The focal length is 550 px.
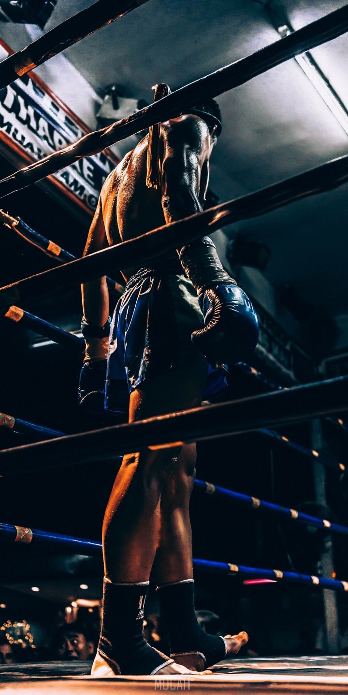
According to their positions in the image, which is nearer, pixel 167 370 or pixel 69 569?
pixel 167 370

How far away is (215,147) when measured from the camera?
3633mm

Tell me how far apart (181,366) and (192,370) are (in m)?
0.03

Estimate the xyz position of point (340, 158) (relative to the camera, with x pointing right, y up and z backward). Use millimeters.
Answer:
(174, 197, -576)

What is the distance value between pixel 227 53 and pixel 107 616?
2.82m

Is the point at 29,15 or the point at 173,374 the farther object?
the point at 29,15

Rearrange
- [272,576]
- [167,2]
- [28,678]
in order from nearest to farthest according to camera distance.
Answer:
[28,678]
[272,576]
[167,2]

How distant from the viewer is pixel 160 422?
0.59 metres

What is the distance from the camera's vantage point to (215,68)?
307cm

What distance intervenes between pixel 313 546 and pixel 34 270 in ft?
9.37

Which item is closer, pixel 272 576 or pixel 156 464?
pixel 156 464

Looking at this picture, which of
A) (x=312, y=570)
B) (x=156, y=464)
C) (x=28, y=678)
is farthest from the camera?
(x=312, y=570)

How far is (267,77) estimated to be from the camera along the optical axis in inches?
122

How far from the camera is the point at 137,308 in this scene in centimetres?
132

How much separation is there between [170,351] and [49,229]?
202cm

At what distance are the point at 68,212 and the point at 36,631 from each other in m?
1.98

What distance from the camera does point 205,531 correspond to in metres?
3.95

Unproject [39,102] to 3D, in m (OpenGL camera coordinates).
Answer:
(-0.63, 1.15, -2.59)

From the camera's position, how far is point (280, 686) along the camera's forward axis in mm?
654

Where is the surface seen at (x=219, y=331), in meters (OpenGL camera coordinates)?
(0.07, 0.02, -0.86)

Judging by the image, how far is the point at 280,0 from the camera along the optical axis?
8.64 feet

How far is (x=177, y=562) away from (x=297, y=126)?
9.66 ft

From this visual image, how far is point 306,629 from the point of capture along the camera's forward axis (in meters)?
4.04
